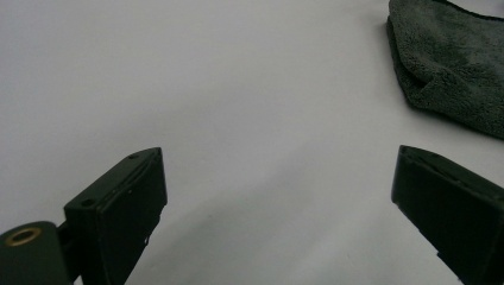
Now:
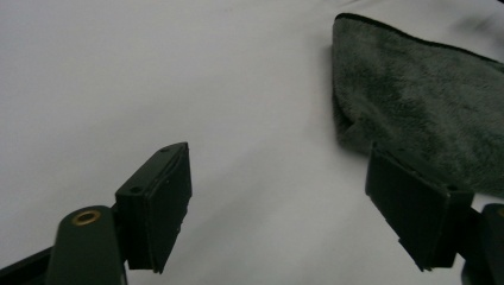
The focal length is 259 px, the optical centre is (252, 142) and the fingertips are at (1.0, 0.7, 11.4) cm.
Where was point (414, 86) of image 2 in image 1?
[479, 52]
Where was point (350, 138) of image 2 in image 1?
[427, 96]
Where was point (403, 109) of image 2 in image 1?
[473, 72]
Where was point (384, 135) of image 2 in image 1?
[465, 89]
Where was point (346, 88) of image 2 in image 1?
[413, 53]
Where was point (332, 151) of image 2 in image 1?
[403, 114]
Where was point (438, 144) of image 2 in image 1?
out of view
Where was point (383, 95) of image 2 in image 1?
[449, 61]
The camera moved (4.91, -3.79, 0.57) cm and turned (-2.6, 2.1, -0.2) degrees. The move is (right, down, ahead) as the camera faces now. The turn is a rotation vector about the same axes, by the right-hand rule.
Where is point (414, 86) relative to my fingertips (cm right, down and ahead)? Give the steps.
Same point in image 1: (479, 52)
Lens distortion: small
With the camera's turn undone = (479, 52) rotated by (2.6, -2.1, 0.2) degrees = (467, 42)
Parallax in x = 467 - 414 = 53 px
Pixels from centre = 467 - 252 = 215 px
Depth = (focal length * move right - pixels from centre * move ahead) / parallax = (259 * 4.91 - 215 * 0.57) / 53 = (1271.69 - 122.55) / 53 = 1149.14 / 53 = 21.7 cm
Right of the camera: about 13.7 cm
Down from the camera: about -4.8 cm
Offset = (right, down, depth) - fingertips = (13.7, -4.8, 21.7) - (1.0, 0.7, 11.4) = (12.7, -5.5, 10.3) cm
Between the fingers? no
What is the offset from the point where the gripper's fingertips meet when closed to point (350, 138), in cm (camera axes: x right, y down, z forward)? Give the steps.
Same point in image 1: (427, 96)
Lens distortion: small
With the camera's turn undone = (427, 96) rotated by (2.6, -2.1, 0.2) degrees = (415, 86)
Parallax in x = 415 - 350 = 65 px
Pixels from centre = 415 - 252 = 163 px
Depth = (focal length * move right - pixels from centre * move ahead) / parallax = (259 * 4.91 - 163 * 0.57) / 65 = (1271.69 - 92.91) / 65 = 1178.78 / 65 = 18.1 cm
Right of the camera = (x - centre x) * depth / focal length = (350 - 252) * 18.1 / 259 = 6.8 cm
Down from the camera = (y - centre y) * depth / focal length = (138 - 142) * 18.1 / 259 = -0.3 cm
Offset = (right, down, depth) - fingertips = (6.8, -0.3, 18.1) - (1.0, 0.7, 11.4) = (5.8, -1.0, 6.7) cm
Between the fingers? no
